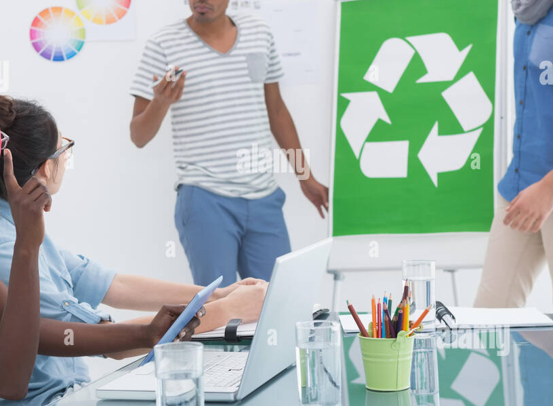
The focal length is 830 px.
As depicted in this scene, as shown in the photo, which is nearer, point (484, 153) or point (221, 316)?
point (221, 316)

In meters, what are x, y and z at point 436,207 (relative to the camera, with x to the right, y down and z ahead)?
(0.59, 0.02, 3.08)

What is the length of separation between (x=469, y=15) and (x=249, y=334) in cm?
186

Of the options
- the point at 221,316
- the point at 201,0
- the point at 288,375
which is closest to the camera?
the point at 288,375

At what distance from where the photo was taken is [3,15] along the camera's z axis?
344 centimetres

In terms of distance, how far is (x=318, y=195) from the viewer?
10.6 feet

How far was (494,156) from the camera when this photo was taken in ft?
9.86

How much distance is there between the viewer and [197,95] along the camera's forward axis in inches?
121

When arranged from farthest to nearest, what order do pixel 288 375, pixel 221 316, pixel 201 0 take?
pixel 201 0
pixel 221 316
pixel 288 375

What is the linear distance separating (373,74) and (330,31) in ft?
0.93

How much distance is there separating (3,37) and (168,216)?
1.02 metres

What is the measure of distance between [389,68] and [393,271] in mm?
777

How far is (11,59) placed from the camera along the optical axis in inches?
136

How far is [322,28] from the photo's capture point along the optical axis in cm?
326

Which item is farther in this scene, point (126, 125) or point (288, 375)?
point (126, 125)

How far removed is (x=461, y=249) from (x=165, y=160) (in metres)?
1.23

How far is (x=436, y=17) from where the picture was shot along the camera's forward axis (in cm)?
306

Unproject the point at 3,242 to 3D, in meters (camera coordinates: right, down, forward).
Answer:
(-0.55, 0.08, 1.66)

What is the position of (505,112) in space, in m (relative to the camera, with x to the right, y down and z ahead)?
(0.83, -0.33, 3.01)

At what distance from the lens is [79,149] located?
3.44 m

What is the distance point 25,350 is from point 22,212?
23 centimetres

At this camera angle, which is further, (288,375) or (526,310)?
(526,310)

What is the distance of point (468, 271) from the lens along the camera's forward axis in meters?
3.28
